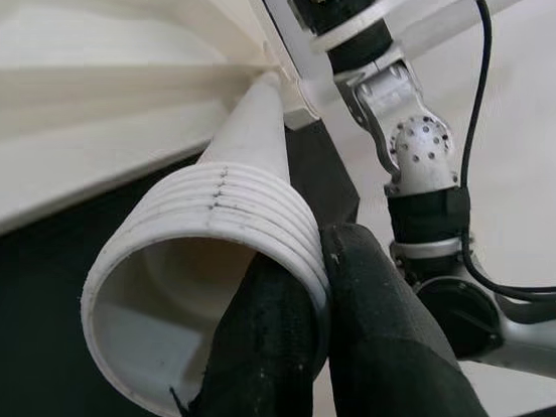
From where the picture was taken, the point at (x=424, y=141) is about thirteen inches away.
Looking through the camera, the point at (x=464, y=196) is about thirteen inches away.
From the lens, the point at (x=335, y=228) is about three inches away.
